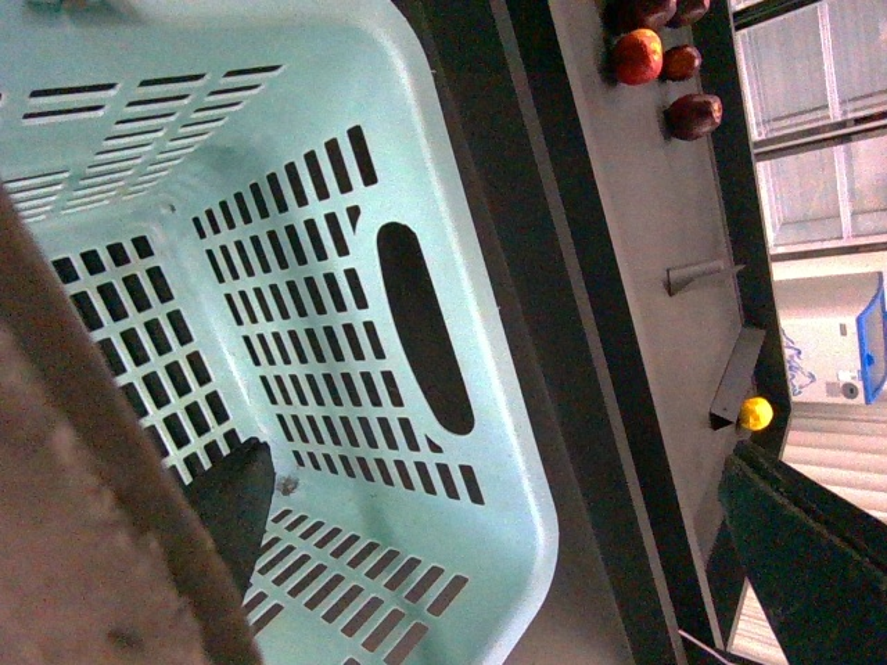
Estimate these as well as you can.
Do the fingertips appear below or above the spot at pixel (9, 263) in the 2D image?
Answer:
below
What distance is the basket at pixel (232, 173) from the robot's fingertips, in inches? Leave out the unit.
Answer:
9.4
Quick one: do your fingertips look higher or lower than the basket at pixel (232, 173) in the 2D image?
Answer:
lower
